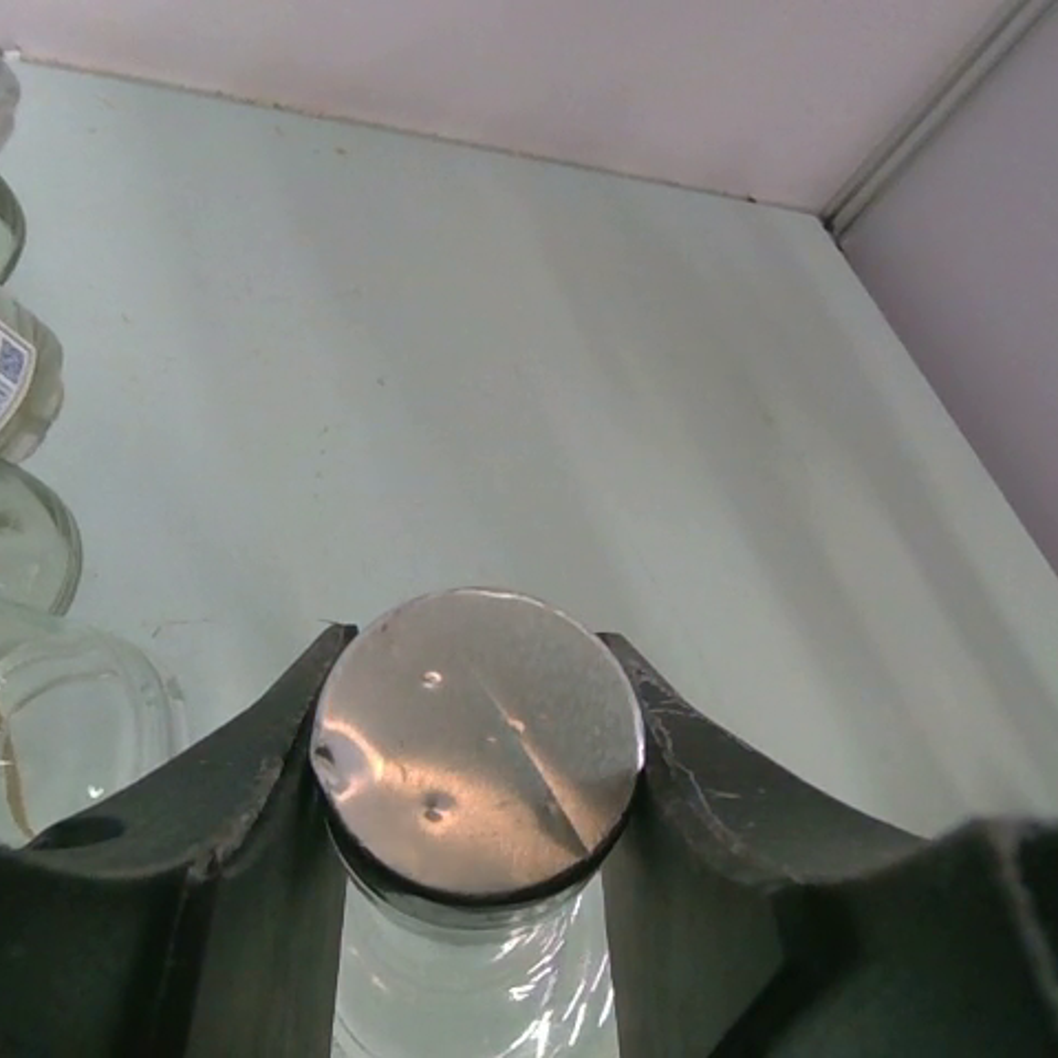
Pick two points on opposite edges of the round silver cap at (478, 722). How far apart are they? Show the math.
Real size ≈ 3.5 cm
Edges: (478, 589), (478, 904)
Size in the image = 904 - 589 = 315 px
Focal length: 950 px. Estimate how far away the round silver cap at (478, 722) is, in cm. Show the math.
Depth = focal length * real size / size in the image = 950 * 3.5 / 315 = 10.6 cm
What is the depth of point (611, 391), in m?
0.66
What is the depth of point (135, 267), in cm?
52.8
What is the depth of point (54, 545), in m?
0.37
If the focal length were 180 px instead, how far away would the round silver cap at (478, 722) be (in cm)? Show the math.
Depth = focal length * real size / size in the image = 180 * 3.5 / 315 = 2.0 cm
